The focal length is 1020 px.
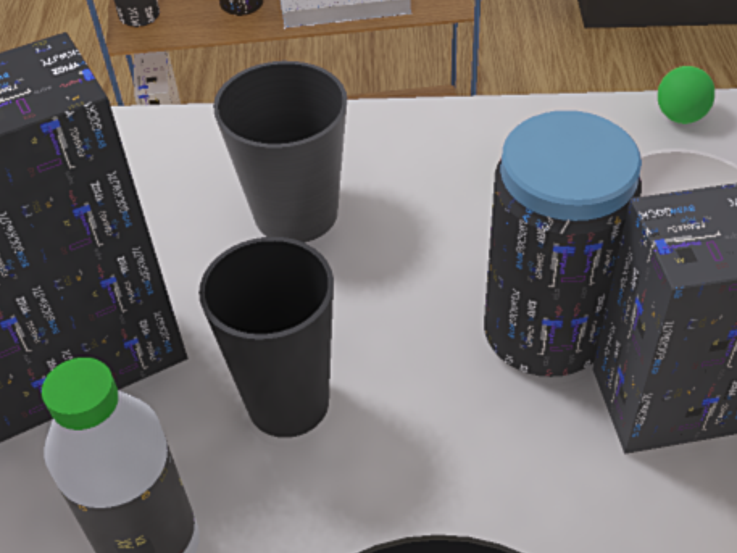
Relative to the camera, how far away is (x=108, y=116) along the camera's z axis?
49.7 cm

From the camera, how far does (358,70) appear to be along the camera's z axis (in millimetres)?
2349

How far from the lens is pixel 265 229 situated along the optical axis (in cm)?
70.6

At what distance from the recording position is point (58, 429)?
46.0 cm

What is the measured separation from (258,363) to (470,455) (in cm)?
14.3

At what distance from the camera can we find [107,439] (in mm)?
459

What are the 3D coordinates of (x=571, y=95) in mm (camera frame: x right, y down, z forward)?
(161, -143, 802)

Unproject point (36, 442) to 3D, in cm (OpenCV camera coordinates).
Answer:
(-19.7, 9.9, 61.1)

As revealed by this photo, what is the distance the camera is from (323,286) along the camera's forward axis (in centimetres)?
55.7

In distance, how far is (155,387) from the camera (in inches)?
24.94

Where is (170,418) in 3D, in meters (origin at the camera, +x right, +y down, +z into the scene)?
(-0.120, 0.086, 0.618)

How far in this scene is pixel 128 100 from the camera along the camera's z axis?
2.306 metres

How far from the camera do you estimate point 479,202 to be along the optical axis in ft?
2.389
